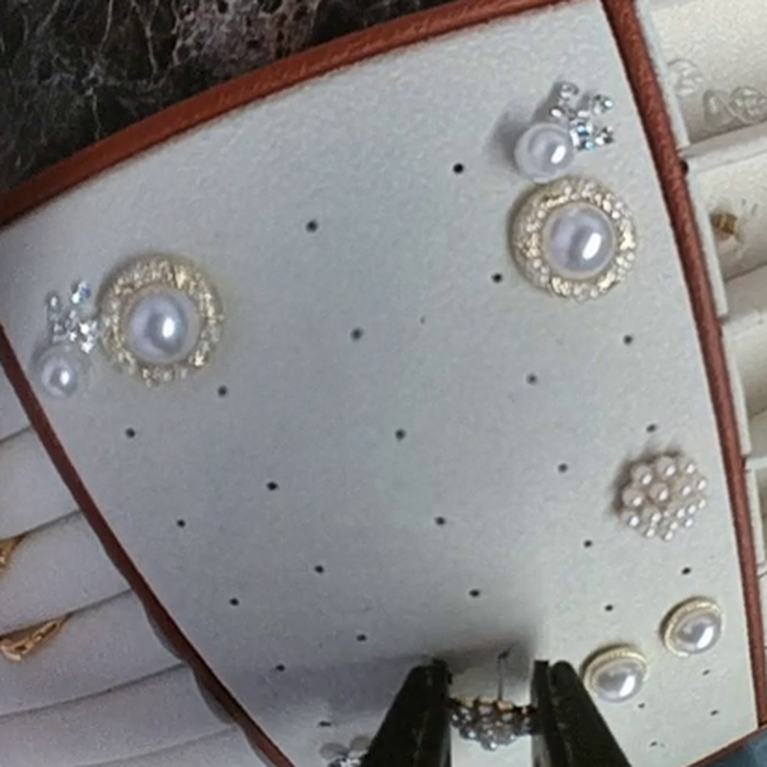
If only the left half of the picture were kept, would the sparkly stud at (574, 237) be cropped out?
yes
Taking max over x of the image's centre point and the sparkly stud at (574, 237), which would be picked, the centre or the object?
the object
Suppose the photo fades out column by column, beginning on the right. Is the tiny silvery crystal stud at (550, 144) gone before the middle of the picture?
yes
